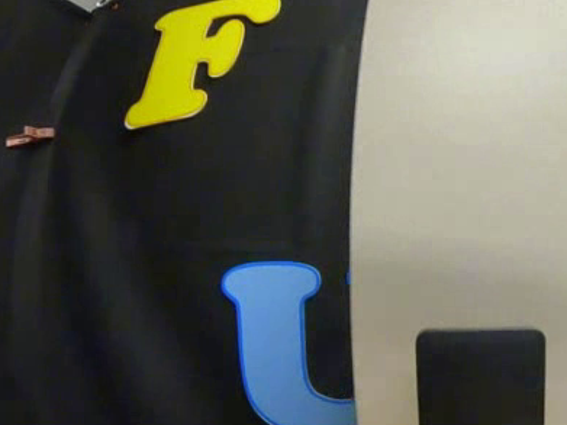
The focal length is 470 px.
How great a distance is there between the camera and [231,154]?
733 millimetres

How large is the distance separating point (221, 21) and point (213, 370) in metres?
0.669

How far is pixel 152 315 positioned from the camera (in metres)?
0.728

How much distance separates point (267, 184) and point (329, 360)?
295mm

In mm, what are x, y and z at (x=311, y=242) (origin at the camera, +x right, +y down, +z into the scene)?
(38, 48, 653)

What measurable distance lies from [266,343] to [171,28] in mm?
688

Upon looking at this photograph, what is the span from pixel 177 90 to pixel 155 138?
9.9cm

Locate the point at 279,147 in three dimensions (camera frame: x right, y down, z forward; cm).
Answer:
(-1.1, -10.9, 70.5)

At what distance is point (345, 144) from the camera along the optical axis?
2.191 feet

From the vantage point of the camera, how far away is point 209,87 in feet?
2.558

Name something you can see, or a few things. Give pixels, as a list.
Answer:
- black vertical handle (480, 414)

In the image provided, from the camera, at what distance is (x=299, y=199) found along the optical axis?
674 mm

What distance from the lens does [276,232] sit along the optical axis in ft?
2.219

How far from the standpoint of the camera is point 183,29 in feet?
2.762

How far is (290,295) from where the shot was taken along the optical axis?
0.642 meters
